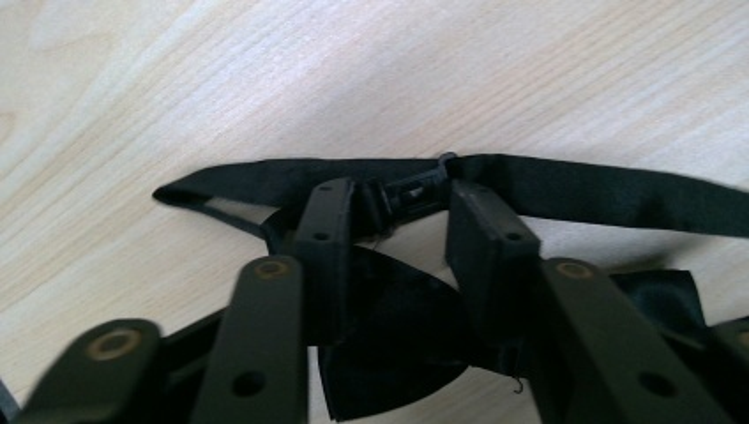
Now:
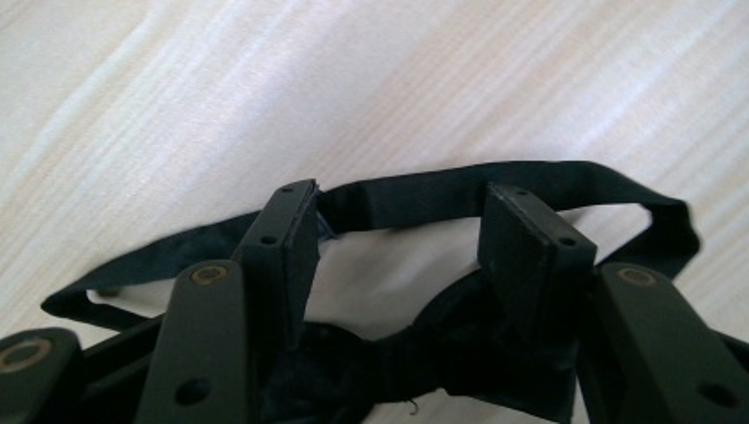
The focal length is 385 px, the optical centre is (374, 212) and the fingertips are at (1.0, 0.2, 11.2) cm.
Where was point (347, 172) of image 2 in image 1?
[486, 136]
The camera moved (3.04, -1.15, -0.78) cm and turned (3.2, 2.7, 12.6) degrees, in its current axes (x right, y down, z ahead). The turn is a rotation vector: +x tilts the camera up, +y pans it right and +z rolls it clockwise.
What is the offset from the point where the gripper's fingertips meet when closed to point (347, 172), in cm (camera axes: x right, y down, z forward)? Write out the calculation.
Same point in image 1: (486, 136)
Lens distortion: small
Without the rotation = (486, 136) rotated by (-3.2, -2.7, -12.6) degrees = (449, 139)
Shift in x = 449 - 347 = 102 px
Pixels from centre = 449 - 374 = 75 px
Depth = (focal length * move right - pixels from centre * move ahead) / shift = (385 * 3.04 - 75 * (-0.78)) / 102 = (1170.4 - (-58.5)) / 102 = 1228.9 / 102 = 12.0 cm
Right of the camera = (x - centre x) * depth / focal length = (347 - 374) * 12.0 / 385 = -0.8 cm
Down from the camera = (y - centre y) * depth / focal length = (172 - 212) * 12.0 / 385 = -1.2 cm
From the fingertips = (right, down, depth) - fingertips = (-0.8, -1.2, 12.0) - (1.0, 0.2, 11.2) = (-1.8, -1.4, 0.8) cm
Between the fingers? maybe
